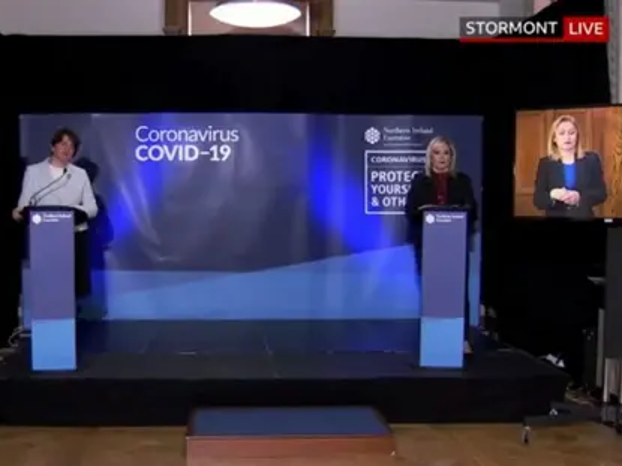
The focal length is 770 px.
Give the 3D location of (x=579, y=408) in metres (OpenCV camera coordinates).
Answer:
(1.45, 0.95, 4.28)

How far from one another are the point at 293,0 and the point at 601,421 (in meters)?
3.29

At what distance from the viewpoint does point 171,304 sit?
599 cm

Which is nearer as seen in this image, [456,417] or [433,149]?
[456,417]

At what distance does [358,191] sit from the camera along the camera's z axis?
19.8 feet

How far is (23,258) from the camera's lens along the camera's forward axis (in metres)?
5.86

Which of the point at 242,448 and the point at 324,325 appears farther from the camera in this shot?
the point at 324,325

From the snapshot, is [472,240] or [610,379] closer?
[610,379]

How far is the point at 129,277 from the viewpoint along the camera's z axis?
593 centimetres

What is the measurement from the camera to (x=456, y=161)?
6.04 m

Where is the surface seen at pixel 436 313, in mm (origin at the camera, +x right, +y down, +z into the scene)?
(716, 462, 4455)

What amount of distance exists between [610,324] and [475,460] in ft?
3.59

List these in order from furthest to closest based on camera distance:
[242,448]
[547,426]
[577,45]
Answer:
[577,45] > [547,426] > [242,448]

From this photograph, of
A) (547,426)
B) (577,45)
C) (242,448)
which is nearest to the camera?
(242,448)

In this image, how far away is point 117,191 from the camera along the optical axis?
5903mm

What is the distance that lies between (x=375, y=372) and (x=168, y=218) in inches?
91.5

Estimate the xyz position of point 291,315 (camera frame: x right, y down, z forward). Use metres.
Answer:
(-0.15, 0.64, 6.03)

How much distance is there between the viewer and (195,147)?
5.97 m

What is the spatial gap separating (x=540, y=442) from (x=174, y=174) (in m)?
3.29

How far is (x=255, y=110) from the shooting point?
5821mm

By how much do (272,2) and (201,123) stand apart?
4.25 ft

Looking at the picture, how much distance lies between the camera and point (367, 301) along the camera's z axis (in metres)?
6.08

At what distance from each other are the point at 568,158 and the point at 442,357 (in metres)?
1.32
